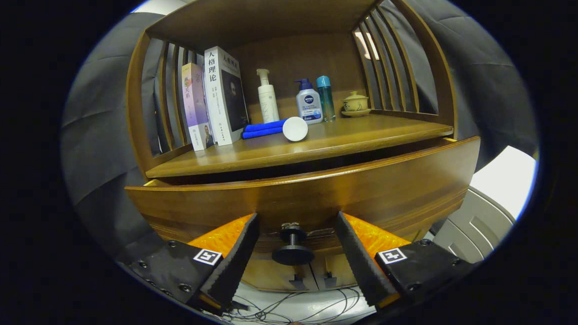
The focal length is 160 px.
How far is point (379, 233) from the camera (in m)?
0.095
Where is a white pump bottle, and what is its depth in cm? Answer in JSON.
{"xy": [268, 98], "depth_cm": 40.1}
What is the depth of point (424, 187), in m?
0.137
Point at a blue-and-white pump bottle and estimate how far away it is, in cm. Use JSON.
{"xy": [308, 103], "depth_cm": 39.8}
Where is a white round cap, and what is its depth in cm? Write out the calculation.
Position in the image: (295, 128)
Opposite edges: (282, 129), (307, 129)
Apparent size = 307 - 282 = 25 px
Physical size: about 3.6 cm
Depth = focal length * physical size / apparent size = 160 * 3.6 / 25 = 23.0 cm
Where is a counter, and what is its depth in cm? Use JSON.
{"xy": [326, 148], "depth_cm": 18.1}
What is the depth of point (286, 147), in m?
0.213
